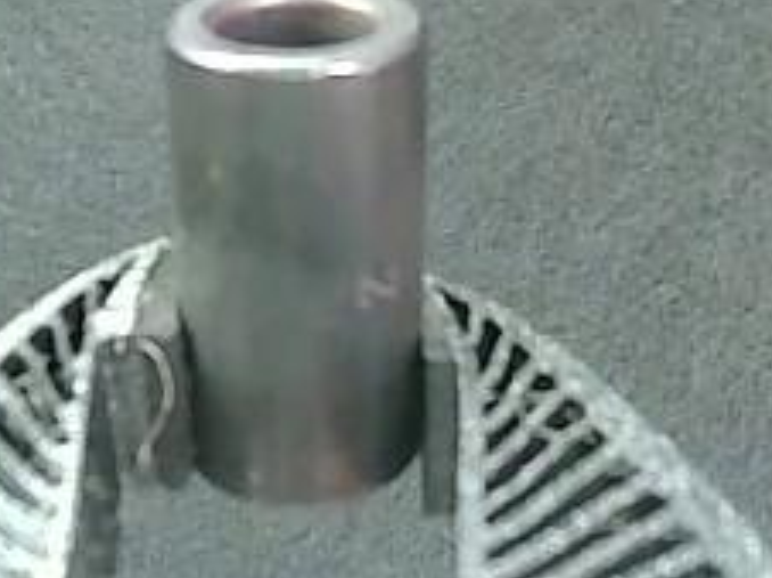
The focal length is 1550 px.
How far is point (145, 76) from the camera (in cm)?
25.6
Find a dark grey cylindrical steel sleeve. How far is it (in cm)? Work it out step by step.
Pixel: (292, 73)
Edge pixels: (175, 242), (421, 242)
Span in the image = 421 - 175 = 246 px
Actual span ≈ 1.9 cm
Distance = focal length * actual span / span in the image = 1550 * 1.9 / 246 = 12.0 cm
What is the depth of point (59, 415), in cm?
11.1
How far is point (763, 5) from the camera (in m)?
0.260
